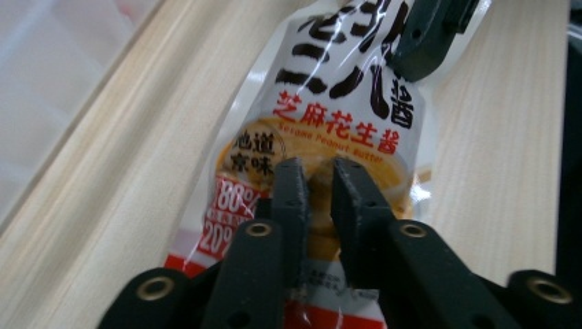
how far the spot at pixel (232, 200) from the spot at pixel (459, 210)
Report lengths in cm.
10.7 cm.
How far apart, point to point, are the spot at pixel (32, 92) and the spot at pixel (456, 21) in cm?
13.9 cm.
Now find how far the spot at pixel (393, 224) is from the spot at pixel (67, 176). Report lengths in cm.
13.3 cm.
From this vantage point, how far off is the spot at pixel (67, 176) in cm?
12.7 cm.
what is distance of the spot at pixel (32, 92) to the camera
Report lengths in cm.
10.0 cm.
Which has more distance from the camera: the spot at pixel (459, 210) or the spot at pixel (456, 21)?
The spot at pixel (459, 210).
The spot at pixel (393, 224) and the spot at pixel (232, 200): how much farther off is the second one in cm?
2.5 cm.
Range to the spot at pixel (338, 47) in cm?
10.6 cm.
